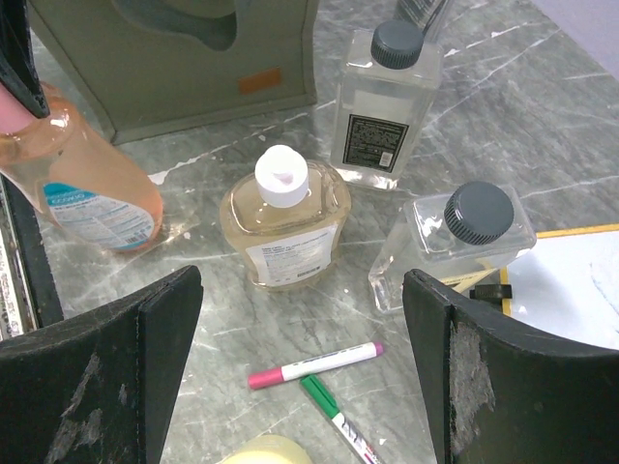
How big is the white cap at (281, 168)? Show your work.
Physical span ≈ 3.6 cm
Edges: (281, 145), (281, 207)
Span in pixels = 207 - 145 = 62 px
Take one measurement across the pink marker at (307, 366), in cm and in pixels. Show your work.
Physical span ≈ 12.3 cm
Edges: (248, 383), (382, 347)
Span in pixels = √((382 - 248)² + (383 - 347)²) = 139 px
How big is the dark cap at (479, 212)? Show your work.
Physical span ≈ 3.7 cm
Edges: (456, 236), (501, 190)
Span in pixels = √((501 - 456)² + (236 - 190)²) = 64 px
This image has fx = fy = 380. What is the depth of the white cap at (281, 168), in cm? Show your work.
Distance = focal length · physical span / span in pixels = 380 · 3.6 / 62 = 22.1 cm
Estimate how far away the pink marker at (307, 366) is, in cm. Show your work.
Distance = focal length · physical span / span in pixels = 380 · 12.3 / 139 = 33.6 cm
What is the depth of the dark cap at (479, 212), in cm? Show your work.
Distance = focal length · physical span / span in pixels = 380 · 3.7 / 64 = 22.0 cm
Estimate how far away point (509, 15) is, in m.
0.534
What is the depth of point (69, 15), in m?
0.306
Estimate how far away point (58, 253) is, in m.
0.382
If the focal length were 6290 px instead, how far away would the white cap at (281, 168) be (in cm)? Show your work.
Distance = focal length · physical span / span in pixels = 6290 · 3.6 / 62 = 365.2 cm
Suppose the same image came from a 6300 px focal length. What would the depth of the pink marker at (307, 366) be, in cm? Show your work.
Distance = focal length · physical span / span in pixels = 6300 · 12.3 / 139 = 557.5 cm
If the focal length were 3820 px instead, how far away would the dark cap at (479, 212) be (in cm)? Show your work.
Distance = focal length · physical span / span in pixels = 3820 · 3.7 / 64 = 220.8 cm
